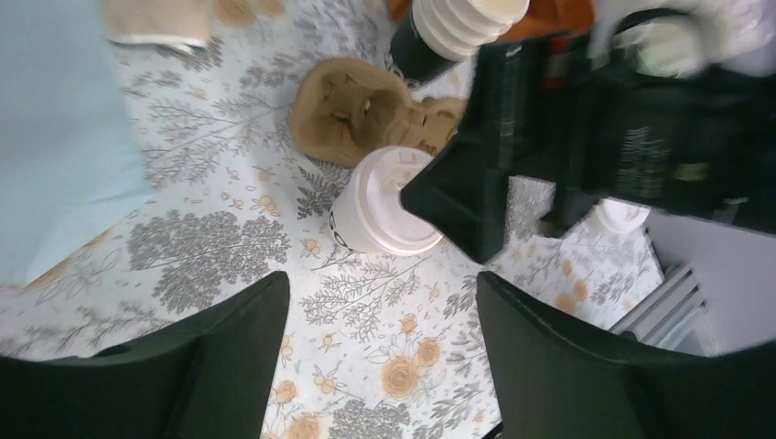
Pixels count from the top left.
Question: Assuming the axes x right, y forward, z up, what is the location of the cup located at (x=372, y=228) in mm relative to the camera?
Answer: [-13, 293, -3]

